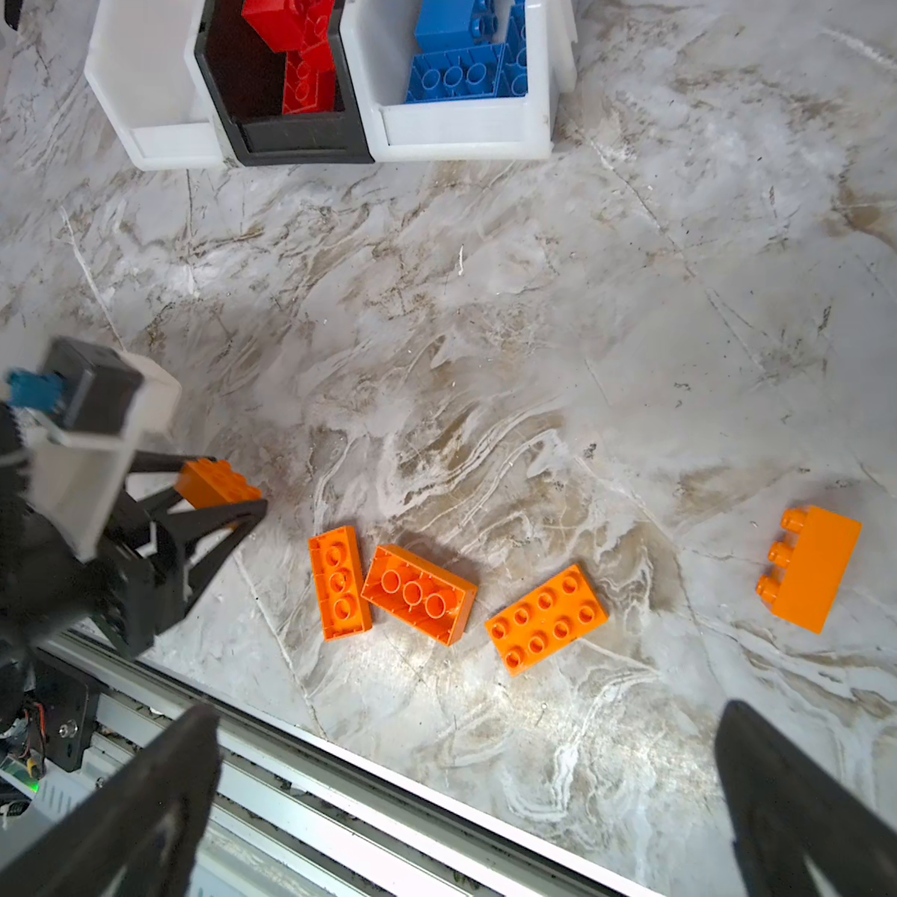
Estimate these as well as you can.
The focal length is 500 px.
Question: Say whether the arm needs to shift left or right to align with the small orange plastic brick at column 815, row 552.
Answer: right

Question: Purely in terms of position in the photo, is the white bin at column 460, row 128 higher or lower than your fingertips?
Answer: higher

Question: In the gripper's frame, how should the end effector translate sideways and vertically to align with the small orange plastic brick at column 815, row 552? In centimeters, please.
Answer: right 15.0 cm, down 4.8 cm

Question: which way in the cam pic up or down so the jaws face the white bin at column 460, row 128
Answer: up

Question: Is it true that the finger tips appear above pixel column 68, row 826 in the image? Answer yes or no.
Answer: yes

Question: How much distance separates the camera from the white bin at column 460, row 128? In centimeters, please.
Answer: 29.5 cm

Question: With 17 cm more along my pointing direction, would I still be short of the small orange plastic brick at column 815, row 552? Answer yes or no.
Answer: no

